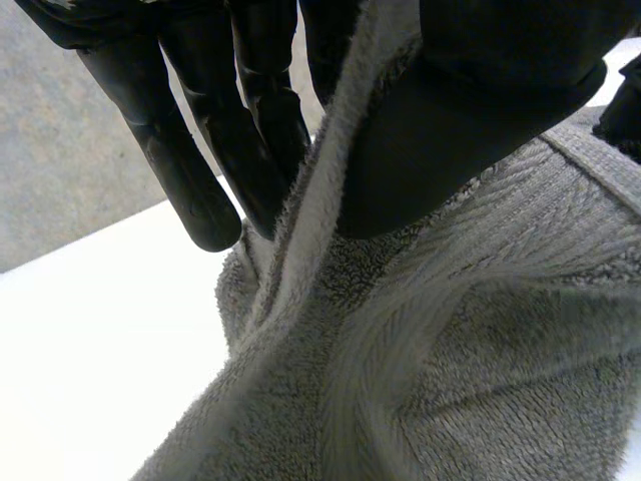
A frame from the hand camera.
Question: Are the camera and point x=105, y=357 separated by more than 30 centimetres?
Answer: Yes.

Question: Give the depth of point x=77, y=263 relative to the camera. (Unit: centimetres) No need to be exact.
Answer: 58 centimetres.

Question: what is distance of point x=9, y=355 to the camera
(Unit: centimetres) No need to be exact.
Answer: 39 centimetres.

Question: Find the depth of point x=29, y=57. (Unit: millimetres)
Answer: 569 millimetres.

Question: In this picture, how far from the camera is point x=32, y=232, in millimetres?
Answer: 636 millimetres.

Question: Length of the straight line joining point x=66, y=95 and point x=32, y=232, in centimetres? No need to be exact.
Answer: 23 centimetres.

